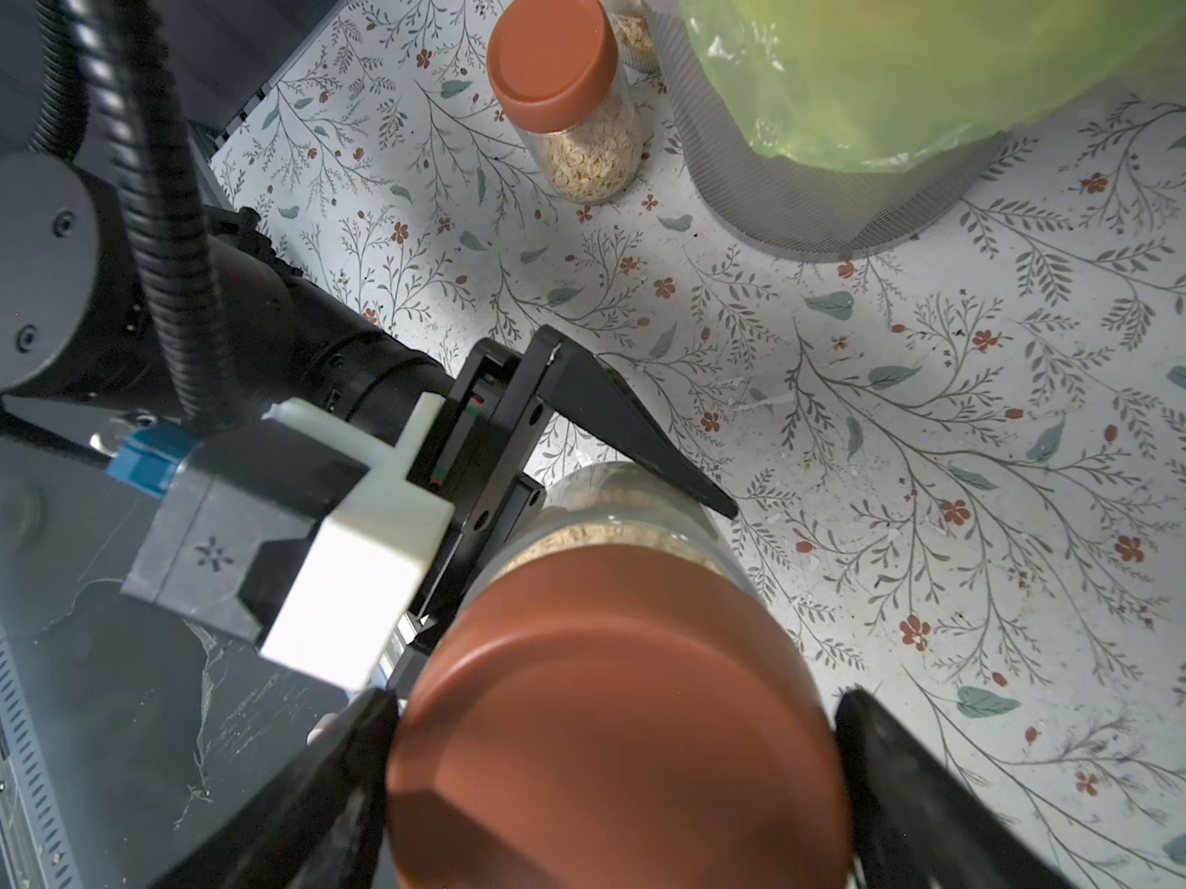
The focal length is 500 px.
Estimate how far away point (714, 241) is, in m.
0.383
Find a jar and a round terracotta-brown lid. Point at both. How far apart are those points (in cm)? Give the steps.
Jar: at (551, 53), depth ≈ 30.7 cm
Round terracotta-brown lid: at (616, 748), depth ≈ 8.1 cm
Difference across the image ≈ 27.0 cm
Depth difference = 30.7 − 8.1 = 22.6 cm
Total distance = √(difference across the image² + depth difference²) = √(27.0² + 22.6²) = 35.2 cm
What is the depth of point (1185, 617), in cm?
28.3
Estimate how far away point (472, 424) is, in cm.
16.5
